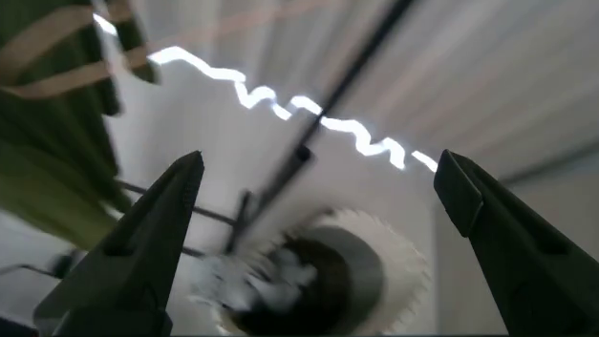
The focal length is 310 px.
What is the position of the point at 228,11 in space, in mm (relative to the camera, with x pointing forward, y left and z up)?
(1079, 249, 551)

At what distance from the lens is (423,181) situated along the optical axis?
5.053ft

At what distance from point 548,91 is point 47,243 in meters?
1.68

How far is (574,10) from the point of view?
80.6 cm

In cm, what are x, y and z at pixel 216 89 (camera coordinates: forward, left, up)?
(132.3, 35.7, 34.0)

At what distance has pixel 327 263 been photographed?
43.49 inches

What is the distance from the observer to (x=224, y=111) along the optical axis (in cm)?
129.7

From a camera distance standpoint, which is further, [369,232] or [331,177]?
[331,177]

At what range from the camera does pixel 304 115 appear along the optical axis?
1.43 metres

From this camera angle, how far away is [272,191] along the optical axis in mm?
595

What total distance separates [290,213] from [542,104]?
97.7 centimetres

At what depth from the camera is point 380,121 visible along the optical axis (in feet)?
4.58

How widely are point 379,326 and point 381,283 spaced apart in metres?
0.18

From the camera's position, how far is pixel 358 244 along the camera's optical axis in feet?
3.13

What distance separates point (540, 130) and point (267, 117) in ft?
3.54

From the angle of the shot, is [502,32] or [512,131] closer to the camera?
[502,32]

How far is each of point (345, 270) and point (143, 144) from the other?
854mm

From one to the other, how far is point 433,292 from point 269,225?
761 millimetres

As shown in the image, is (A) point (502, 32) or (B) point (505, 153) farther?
(B) point (505, 153)

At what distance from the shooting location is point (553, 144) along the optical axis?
121.7cm

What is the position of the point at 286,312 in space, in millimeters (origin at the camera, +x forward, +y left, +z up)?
(1033, 45, -480)
